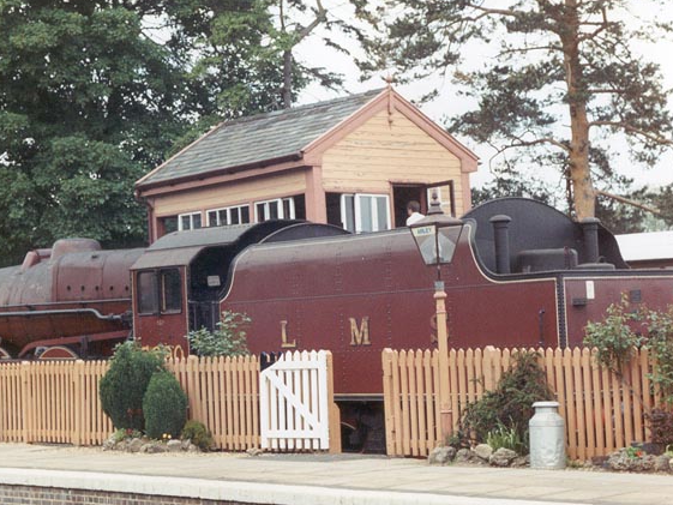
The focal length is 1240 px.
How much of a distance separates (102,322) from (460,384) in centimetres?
985

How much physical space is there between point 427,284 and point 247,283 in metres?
3.50

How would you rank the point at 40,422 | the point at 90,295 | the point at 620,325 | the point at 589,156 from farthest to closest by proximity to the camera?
the point at 589,156 → the point at 90,295 → the point at 40,422 → the point at 620,325

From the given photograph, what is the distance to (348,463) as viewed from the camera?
1452 centimetres

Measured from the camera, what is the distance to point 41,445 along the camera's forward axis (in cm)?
1917

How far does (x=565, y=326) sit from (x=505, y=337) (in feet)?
2.97

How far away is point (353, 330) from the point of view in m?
17.6

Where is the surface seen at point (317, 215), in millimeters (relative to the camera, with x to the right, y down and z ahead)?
(-380, -735, 24560)

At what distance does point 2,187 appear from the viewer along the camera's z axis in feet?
122

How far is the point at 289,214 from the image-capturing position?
25.2 metres

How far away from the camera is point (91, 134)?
128ft

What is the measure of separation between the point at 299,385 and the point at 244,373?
977 millimetres

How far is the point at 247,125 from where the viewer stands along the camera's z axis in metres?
29.0

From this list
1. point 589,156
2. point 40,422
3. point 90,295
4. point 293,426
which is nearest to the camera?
point 293,426

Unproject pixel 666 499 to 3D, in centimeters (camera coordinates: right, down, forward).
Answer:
(270, 202, 1018)

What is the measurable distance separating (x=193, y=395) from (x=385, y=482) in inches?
231

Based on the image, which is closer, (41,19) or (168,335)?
(168,335)

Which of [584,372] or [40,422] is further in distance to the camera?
[40,422]

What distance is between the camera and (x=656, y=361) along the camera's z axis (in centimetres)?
1322

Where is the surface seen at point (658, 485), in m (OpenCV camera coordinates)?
(2.94, 2.13, 11.37)

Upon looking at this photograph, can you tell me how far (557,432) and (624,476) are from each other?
1211 millimetres

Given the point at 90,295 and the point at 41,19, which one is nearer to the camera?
the point at 90,295

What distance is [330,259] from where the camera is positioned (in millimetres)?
17861
